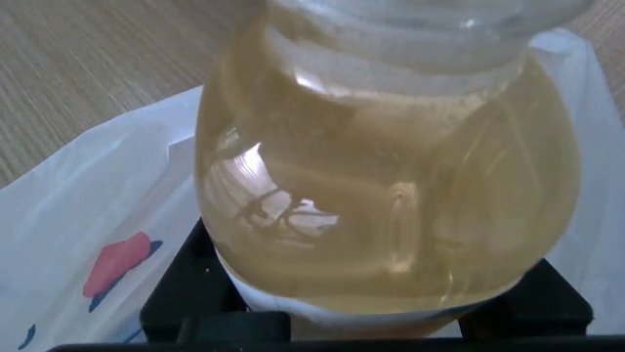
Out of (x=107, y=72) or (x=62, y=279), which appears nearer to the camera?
(x=62, y=279)

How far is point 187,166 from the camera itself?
0.17 meters

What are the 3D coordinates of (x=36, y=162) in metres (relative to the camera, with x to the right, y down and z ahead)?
(-0.134, -0.005, 0.153)

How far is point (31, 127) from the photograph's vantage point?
0.530 ft

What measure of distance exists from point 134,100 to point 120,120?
0.01 metres

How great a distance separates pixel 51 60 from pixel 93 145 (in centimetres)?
6.9

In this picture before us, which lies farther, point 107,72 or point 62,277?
point 107,72

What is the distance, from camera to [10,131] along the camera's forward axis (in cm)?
15.9

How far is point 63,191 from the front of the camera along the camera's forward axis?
0.491 ft

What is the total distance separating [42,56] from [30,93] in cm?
2.9

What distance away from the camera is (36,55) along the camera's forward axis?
0.18 meters

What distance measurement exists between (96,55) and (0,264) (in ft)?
0.41

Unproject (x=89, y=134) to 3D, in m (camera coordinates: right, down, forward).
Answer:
(-0.116, -0.021, 0.165)

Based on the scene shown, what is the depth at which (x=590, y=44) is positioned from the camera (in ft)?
0.61

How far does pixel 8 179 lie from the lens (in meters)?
0.15

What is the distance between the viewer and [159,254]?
14.6 centimetres

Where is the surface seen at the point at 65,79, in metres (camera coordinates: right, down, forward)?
(-0.140, -0.054, 0.179)

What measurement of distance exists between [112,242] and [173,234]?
2.6 centimetres

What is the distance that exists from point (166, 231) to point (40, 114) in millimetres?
96

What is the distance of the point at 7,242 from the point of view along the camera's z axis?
0.14 metres
